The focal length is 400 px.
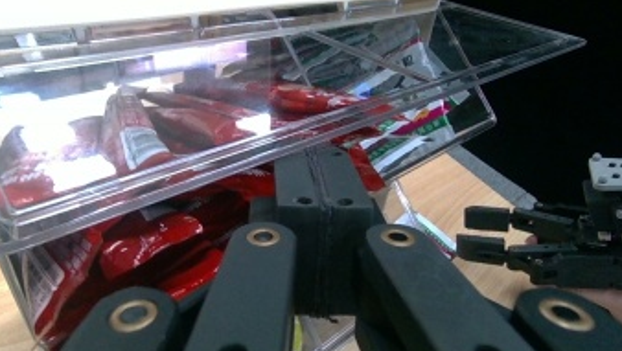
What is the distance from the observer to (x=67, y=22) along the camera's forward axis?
0.126m

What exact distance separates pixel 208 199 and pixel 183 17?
0.281 ft

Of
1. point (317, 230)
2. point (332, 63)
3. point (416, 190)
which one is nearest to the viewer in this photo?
point (317, 230)

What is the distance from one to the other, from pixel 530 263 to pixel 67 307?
1.130 ft

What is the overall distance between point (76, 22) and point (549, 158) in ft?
5.497

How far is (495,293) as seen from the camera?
43.7cm

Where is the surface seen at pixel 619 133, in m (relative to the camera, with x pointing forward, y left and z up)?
(1.311, -0.955, 0.131)

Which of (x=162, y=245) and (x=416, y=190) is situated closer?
(x=162, y=245)

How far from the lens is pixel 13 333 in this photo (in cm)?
27.3

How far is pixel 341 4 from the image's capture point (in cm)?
21.4

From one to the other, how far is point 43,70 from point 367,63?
0.529 ft

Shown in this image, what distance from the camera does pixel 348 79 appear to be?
0.713ft

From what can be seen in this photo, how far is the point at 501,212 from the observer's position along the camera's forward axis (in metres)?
0.408

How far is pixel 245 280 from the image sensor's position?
0.064 metres

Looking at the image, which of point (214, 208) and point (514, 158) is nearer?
point (214, 208)

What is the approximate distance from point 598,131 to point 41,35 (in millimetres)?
1595

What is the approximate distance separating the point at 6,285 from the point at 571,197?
5.579ft

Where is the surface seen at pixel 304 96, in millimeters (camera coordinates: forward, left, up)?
(168, 3, 33)

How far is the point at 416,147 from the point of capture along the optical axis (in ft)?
0.725

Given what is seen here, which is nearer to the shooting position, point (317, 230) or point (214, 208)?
point (317, 230)

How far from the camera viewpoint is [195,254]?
0.118 metres

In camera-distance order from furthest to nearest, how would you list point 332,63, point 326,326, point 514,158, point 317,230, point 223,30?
point 514,158
point 326,326
point 332,63
point 223,30
point 317,230

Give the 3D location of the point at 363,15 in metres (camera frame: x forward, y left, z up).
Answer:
(0.226, -0.029, 0.089)
